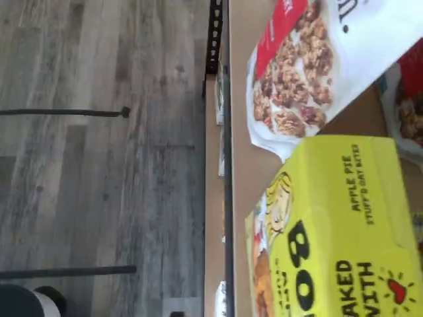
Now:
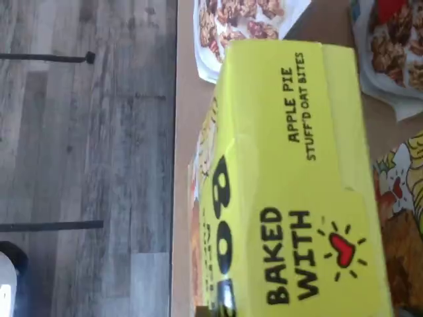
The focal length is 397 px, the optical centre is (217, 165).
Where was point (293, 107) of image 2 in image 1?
[353, 185]
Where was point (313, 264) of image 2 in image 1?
[377, 302]
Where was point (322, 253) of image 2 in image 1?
[383, 294]
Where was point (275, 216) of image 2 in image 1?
[346, 266]
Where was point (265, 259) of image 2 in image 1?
[341, 299]
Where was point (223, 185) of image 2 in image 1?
[301, 242]
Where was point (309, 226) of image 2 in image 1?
[372, 273]
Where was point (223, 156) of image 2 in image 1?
[300, 220]
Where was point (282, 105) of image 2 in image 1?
[345, 183]
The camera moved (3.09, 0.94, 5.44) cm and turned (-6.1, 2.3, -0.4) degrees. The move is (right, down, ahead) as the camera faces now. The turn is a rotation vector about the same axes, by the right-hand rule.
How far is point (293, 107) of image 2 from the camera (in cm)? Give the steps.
In image 1: (353, 185)
Lens distortion: small
Corrected for the turn = (353, 185) rotated by (6.1, -2.3, 0.4) degrees = (335, 144)
Disparity in x = 335 − 293 = 42 px
Pixels from centre = 335 − 217 = 118 px
Depth = (focal length × move right − pixels from centre × move ahead) ÷ disparity = (397 × 3.09 − 118 × 5.44) ÷ 42 = (1226.73 − 641.92) ÷ 42 = 584.81 ÷ 42 = 13.9 cm
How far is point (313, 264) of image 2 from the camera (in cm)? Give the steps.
In image 1: (377, 302)
Lens distortion: small
Corrected for the turn = (377, 302) rotated by (6.1, -2.3, 0.4) degrees = (354, 256)
Disparity in x = 354 − 313 = 41 px
Pixels from centre = 354 − 217 = 137 px
Depth = (focal length × move right − pixels from centre × move ahead) ÷ disparity = (397 × 3.09 − 137 × 5.44) ÷ 41 = (1226.73 − 745.28) ÷ 41 = 481.45 ÷ 41 = 11.7 cm
